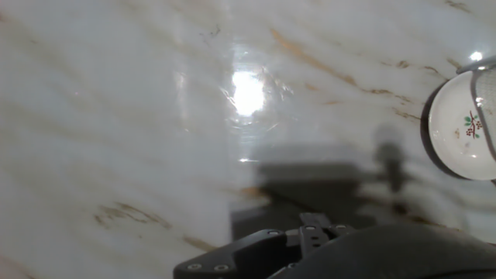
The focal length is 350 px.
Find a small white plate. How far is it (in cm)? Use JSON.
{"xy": [459, 140], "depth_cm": 33.5}
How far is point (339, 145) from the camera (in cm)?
34.1
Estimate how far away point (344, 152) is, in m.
0.342
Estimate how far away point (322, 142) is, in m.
0.341
